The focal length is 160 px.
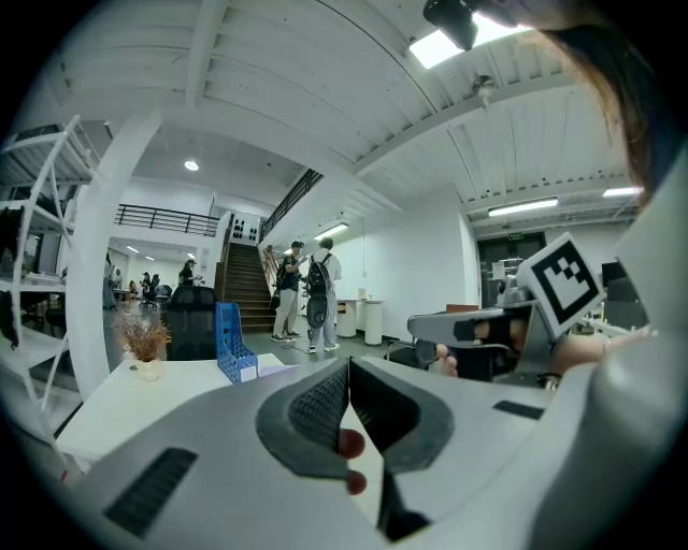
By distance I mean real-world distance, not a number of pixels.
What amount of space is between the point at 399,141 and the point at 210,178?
7294mm

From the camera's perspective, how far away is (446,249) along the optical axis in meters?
2.25

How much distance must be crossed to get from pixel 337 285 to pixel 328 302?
1.86 meters

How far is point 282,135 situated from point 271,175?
593.7 centimetres

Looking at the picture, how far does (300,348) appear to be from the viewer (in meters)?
2.31

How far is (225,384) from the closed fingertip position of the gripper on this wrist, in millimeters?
731

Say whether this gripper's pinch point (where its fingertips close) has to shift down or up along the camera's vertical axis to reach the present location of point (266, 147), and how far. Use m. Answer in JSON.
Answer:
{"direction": "up", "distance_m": 1.476}

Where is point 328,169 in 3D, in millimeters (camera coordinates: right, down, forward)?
(-230, -1369, 1816)

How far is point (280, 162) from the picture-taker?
17.399 feet

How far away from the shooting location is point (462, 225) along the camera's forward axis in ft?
7.52

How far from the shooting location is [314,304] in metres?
2.19

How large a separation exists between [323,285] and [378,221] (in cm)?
194.6

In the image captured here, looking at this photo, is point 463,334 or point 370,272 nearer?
point 463,334

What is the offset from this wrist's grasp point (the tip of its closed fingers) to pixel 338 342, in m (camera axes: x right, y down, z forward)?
(-0.161, 1.101, 2.665)

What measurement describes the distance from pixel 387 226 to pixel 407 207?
0.53m

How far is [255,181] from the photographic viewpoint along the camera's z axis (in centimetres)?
588.6

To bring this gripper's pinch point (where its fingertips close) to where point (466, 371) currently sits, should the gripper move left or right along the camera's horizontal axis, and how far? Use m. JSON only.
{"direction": "right", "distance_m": 0.119}

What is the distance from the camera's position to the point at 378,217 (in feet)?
10.77

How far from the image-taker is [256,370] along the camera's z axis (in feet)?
1.74

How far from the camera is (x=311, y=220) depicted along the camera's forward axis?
12.077 ft

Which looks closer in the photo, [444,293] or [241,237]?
[444,293]

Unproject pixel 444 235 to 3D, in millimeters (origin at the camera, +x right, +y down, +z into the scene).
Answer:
(1532, -657, 2280)

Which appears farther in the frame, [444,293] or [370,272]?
[370,272]

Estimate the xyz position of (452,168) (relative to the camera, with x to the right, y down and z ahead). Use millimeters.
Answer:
(1500, -1565, 1813)

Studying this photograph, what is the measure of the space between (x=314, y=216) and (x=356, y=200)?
101.5 cm

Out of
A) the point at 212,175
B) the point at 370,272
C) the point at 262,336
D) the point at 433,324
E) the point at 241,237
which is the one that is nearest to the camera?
the point at 433,324

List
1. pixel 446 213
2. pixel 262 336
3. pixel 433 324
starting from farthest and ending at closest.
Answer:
pixel 262 336
pixel 446 213
pixel 433 324
